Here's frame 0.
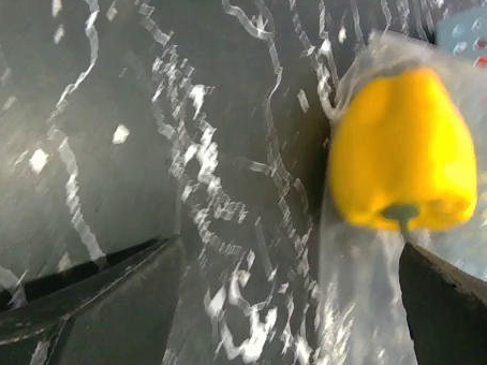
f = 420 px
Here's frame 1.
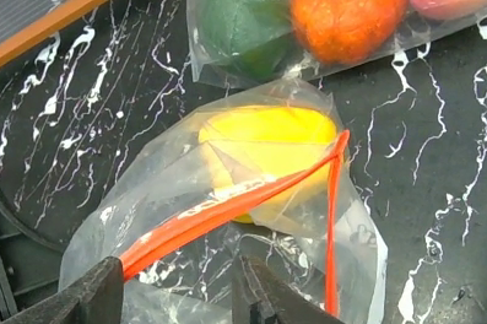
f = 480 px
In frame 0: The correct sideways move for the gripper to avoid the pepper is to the left.
